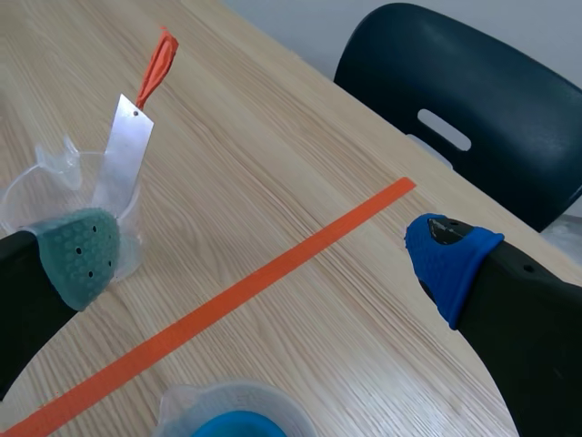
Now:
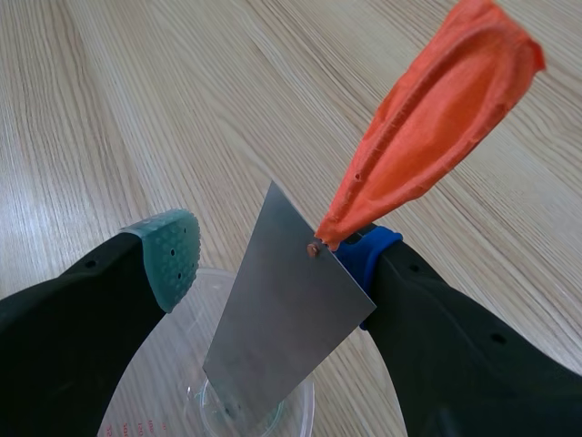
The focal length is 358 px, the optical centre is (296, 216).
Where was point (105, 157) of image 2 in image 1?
[5, 139]
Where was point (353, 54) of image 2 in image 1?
[190, 90]
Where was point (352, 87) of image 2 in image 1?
[188, 107]
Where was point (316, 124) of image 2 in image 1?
[164, 125]
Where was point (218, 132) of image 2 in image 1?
[97, 127]
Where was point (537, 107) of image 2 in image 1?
[290, 121]
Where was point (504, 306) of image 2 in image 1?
[261, 206]
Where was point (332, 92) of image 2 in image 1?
[175, 109]
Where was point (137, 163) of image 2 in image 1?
[34, 143]
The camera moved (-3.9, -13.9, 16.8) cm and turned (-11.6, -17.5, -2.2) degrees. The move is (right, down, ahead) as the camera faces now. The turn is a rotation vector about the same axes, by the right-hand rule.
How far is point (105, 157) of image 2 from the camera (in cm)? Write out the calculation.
Match in image 1: (5, 139)
Lens distortion: small
Without the rotation = (5, 139) rotated by (11.6, 17.5, 2.2) degrees = (147, 71)
Shift in y = 71 - 157 = -86 px
Pixels from centre = 71 - 216 = -145 px
Depth = (focal length * move down - pixels from centre * move ahead) / shift = (358 * (-13.9) - (-145) * 16.8) / (-86) = (-4976.2 - (-2436)) / (-86) = -2540.2 / (-86) = 29.5 cm
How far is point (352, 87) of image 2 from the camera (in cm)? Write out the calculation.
Match in image 1: (188, 107)
Lens distortion: small
Without the rotation = (188, 107) rotated by (11.6, 17.5, 2.2) degrees = (302, 26)
Shift in y = 26 - 87 = -61 px
Pixels from centre = 26 - 216 = -190 px
Depth = (focal length * move down - pixels from centre * move ahead) / shift = (358 * (-13.9) - (-190) * 16.8) / (-61) = (-4976.2 - (-3192)) / (-61) = -1784.2 / (-61) = 29.2 cm
